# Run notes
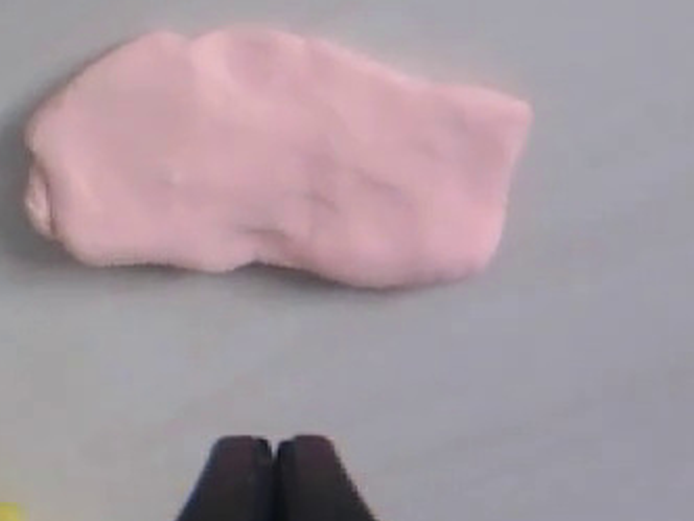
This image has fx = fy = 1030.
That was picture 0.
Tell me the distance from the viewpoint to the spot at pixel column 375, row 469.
203 mm.
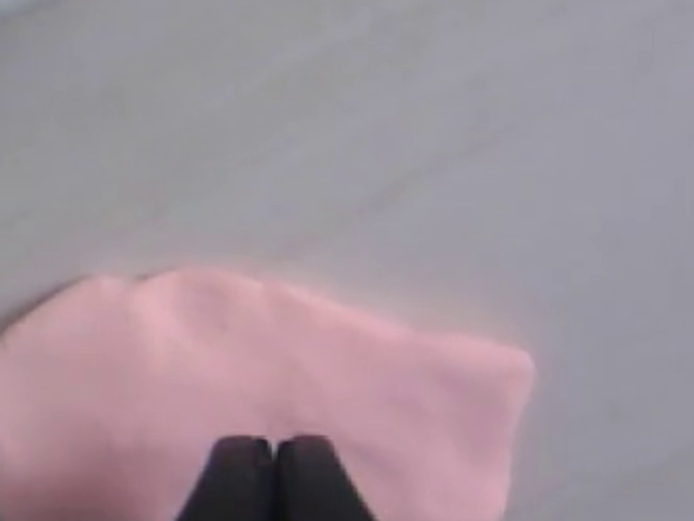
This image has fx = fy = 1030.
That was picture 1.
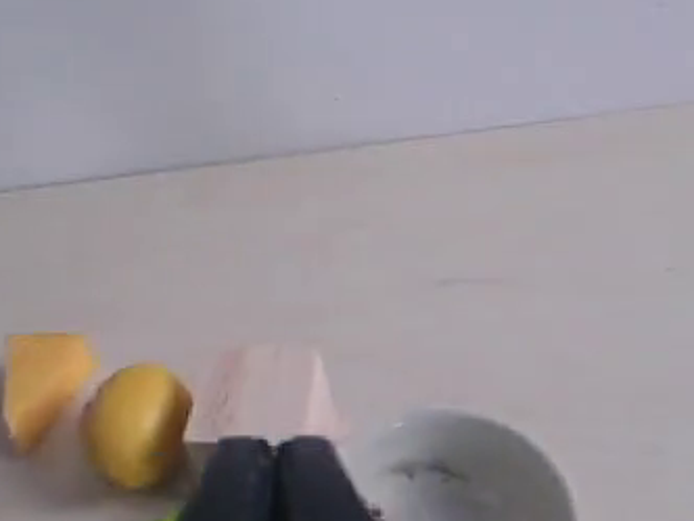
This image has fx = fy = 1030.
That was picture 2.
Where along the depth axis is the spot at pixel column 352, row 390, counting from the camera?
596 mm.
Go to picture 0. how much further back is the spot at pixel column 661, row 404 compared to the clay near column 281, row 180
31 mm.
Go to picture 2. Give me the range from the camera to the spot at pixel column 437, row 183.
701 mm.
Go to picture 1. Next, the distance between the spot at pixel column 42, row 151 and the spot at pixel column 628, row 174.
83 mm.
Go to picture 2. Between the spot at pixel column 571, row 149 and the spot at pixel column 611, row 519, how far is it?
271 mm.
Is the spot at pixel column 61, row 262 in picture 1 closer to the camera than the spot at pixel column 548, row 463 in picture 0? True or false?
True.
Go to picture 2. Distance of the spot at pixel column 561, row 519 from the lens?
468 mm.
